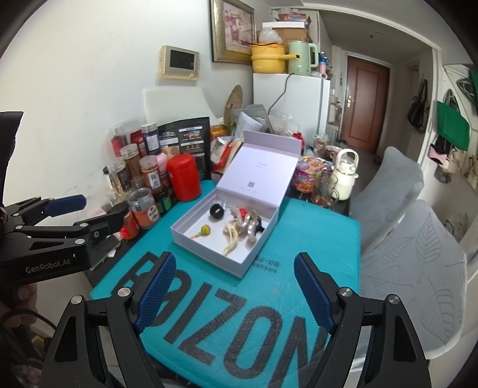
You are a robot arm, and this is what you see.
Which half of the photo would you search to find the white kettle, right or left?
right
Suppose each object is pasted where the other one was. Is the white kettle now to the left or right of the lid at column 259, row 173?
left
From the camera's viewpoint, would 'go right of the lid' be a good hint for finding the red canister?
no
